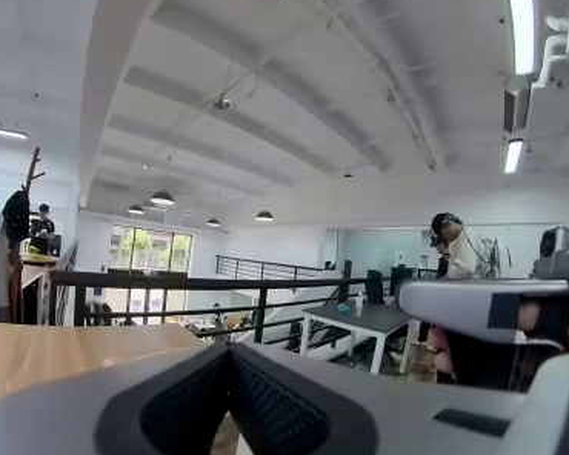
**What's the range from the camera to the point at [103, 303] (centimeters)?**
567.5 cm.

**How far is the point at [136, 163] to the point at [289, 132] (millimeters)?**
3870 mm.

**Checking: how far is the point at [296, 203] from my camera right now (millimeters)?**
6908 mm.

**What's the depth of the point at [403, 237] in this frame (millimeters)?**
6289 mm.

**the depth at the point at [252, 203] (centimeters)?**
725.9 cm.

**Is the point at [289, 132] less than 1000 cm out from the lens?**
Yes.

